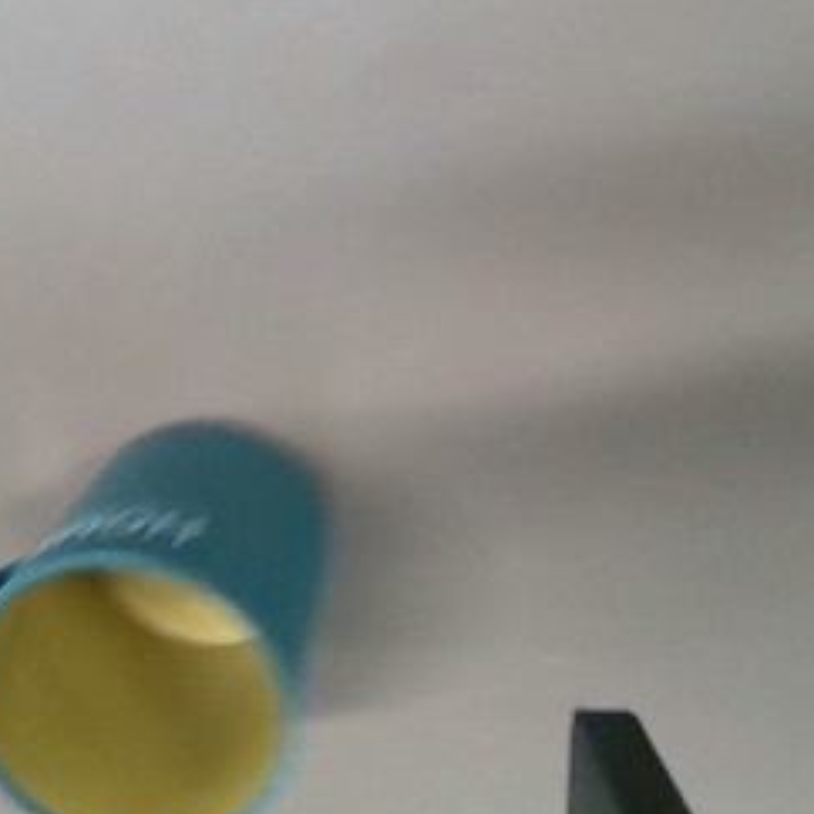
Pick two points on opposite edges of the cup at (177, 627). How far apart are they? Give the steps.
Actual span ≈ 12.1 cm
Opposite edges: (28, 808), (307, 471)
Span in pixels = √((307 − 28)² + (808 − 471)²) = 438 px
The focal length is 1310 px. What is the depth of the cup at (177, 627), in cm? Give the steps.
Depth = focal length × actual span / span in pixels = 1310 × 12.1 / 438 = 36.2 cm
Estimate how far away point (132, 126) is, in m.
0.374
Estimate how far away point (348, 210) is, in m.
0.370
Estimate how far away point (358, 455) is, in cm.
38.8
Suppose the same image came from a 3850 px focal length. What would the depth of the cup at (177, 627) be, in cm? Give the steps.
Depth = focal length × actual span / span in pixels = 3850 × 12.1 / 438 = 106.4 cm
